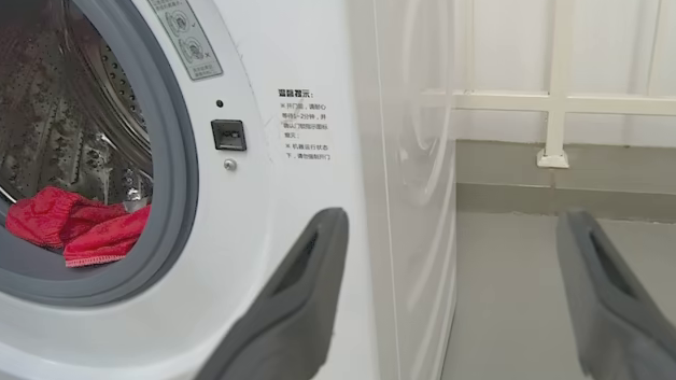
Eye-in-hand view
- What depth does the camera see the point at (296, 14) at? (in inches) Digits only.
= 11.5
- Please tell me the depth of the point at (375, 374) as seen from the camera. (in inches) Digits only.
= 15.8
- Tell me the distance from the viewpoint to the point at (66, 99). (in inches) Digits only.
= 29.0
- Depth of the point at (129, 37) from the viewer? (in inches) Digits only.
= 13.9
